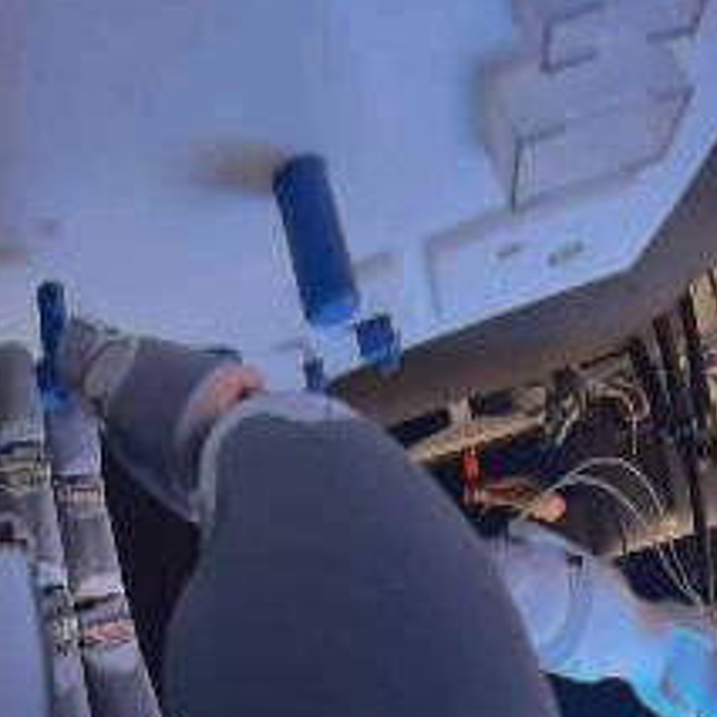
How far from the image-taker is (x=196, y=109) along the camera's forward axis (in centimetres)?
11.0

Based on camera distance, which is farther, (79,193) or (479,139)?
(479,139)

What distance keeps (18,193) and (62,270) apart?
4.0 cm

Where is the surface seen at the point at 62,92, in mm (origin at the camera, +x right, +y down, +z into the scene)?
(-60, -53, 84)

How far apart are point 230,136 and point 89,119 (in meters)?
0.039

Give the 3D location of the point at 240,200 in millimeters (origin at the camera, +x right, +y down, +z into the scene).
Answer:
(-36, -43, 148)

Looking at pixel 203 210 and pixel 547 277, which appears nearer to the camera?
pixel 203 210

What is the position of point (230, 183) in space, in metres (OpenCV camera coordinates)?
(-0.037, -0.045, 0.139)

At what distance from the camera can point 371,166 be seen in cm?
16.3

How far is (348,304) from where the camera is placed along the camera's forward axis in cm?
12.6

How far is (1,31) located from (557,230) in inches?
9.81

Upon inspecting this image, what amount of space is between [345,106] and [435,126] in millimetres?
37

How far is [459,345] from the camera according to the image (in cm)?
44.9

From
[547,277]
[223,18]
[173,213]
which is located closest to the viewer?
[223,18]

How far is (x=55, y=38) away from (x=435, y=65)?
0.327 ft

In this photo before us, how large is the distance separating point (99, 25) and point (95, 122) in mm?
24

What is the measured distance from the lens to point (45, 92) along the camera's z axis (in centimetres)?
8.2

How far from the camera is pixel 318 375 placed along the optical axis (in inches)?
11.77

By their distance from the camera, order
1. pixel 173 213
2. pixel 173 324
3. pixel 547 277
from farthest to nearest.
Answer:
pixel 547 277
pixel 173 324
pixel 173 213

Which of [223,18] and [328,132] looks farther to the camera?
[328,132]

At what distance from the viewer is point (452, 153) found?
6.78 inches

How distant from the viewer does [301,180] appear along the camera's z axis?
0.131 m

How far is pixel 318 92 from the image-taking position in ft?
0.407
